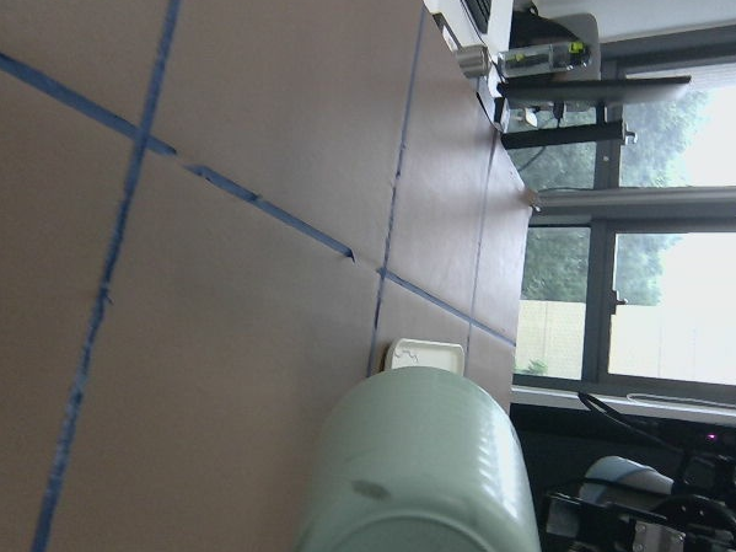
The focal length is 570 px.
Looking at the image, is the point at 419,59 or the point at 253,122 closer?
the point at 253,122

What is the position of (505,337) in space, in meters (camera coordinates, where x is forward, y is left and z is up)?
(1.320, -0.319, -0.142)

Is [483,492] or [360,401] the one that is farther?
[360,401]

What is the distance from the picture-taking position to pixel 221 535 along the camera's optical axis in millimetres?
475

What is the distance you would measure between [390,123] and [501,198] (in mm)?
582

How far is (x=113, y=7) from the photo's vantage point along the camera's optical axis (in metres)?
0.37

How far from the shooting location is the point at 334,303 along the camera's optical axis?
2.055 ft

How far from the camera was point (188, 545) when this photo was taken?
44.2 centimetres

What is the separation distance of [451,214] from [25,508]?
2.479ft

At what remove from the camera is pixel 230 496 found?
0.48m

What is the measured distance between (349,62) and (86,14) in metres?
0.34

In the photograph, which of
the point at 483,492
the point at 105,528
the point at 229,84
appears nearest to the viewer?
the point at 483,492

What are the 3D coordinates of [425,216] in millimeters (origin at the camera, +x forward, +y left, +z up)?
(857, -87, 88)

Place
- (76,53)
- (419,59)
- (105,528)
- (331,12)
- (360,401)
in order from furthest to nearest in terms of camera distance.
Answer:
(419,59)
(331,12)
(105,528)
(76,53)
(360,401)

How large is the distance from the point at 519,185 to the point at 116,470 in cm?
119.9

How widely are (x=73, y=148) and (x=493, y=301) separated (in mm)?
991

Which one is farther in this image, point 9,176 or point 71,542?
point 71,542

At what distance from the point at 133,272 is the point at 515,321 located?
114.6cm

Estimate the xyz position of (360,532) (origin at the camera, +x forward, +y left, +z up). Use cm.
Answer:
(11.7, 0.2, -5.3)

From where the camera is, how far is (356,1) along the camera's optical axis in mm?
649

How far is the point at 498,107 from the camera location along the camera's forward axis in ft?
3.88

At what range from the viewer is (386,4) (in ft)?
2.35

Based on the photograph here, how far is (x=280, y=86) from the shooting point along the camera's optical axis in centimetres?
52.9
